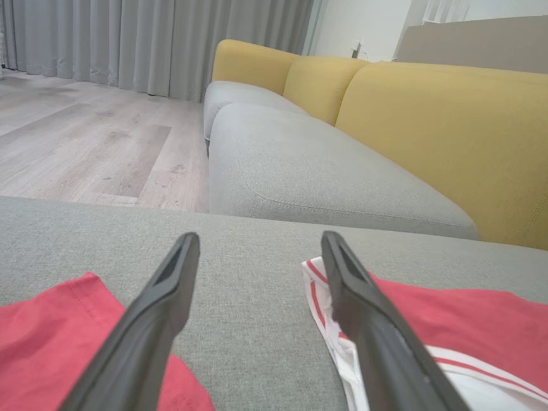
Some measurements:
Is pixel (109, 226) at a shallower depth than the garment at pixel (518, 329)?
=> nope
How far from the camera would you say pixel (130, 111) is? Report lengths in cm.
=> approximately 232.0 cm
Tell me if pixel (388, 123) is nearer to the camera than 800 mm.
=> nope
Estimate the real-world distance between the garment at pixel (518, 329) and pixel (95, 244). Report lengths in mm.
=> approximately 337 mm
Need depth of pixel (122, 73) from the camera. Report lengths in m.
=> approximately 3.130 m
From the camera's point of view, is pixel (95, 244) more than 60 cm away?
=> nope
